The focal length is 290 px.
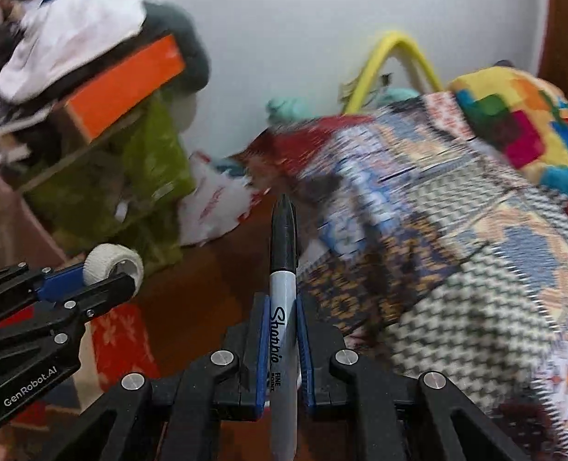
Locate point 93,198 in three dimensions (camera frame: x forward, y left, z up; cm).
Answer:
(57.6, 45.8, 7.8)

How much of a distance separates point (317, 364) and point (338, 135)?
449 mm

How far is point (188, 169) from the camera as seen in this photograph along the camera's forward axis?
27.40 inches

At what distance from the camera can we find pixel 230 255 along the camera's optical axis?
976 mm

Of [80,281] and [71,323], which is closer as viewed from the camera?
[71,323]

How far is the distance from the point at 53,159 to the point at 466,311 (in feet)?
2.589

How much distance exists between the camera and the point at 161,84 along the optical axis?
0.490 meters

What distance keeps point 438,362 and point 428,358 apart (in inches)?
0.62

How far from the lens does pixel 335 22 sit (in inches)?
37.36

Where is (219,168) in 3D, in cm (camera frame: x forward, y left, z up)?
(104.2, 24.2, 23.4)

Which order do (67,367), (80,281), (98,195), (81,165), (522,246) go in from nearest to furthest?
(67,367) → (80,281) → (522,246) → (81,165) → (98,195)

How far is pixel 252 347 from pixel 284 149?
0.501m

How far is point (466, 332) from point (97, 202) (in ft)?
2.561

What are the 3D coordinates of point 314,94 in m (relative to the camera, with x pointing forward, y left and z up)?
(1.171, -0.137, 0.610)

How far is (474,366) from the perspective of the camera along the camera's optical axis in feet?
0.931

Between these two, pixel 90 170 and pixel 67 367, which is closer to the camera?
pixel 67 367

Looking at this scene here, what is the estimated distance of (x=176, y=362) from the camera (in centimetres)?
74.3

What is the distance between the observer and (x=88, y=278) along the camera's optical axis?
150mm

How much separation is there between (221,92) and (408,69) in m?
0.996

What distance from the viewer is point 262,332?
0.091 meters

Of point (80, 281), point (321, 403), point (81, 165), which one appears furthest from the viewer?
point (81, 165)

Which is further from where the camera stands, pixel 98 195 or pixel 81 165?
pixel 98 195

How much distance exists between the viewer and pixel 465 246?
0.359 metres
